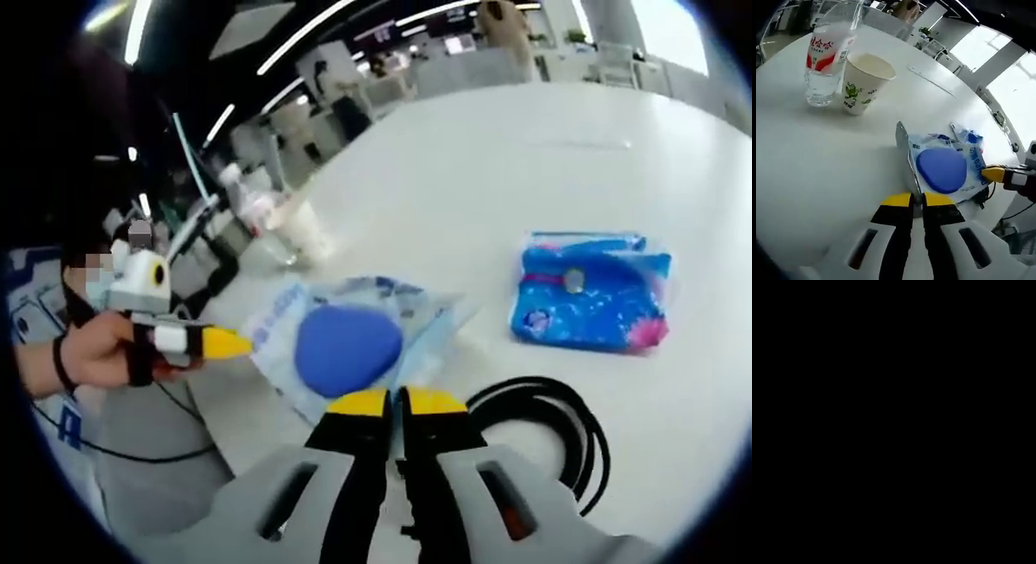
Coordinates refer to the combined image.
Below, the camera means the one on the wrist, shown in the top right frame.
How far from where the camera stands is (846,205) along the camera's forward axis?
0.389 ft

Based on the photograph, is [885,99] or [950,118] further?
[950,118]

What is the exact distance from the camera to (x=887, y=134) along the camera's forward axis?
0.660ft

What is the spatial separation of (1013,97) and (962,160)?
9.319ft

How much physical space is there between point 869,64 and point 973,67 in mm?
3852

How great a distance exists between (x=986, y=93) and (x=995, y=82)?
16.37 inches

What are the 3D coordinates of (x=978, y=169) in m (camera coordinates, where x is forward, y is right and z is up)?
(0.200, 0.159, -0.060)

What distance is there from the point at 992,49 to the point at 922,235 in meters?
4.144

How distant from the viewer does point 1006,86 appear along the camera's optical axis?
1700mm

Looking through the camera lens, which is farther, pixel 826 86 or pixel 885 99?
pixel 885 99

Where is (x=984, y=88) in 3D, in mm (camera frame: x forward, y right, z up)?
(2212, 2078, 1258)

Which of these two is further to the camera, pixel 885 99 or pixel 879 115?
pixel 885 99

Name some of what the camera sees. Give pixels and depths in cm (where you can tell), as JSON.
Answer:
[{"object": "blue disc", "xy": [945, 169], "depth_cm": 18.3}, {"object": "paper cup", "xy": [863, 82], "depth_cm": 13.4}, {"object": "white table", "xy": [798, 169]}]

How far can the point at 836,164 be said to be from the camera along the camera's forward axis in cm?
13.8

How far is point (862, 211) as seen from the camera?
0.122 meters

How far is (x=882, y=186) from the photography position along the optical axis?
0.501 ft

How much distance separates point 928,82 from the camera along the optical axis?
0.434 meters

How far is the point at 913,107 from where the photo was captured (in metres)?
0.282
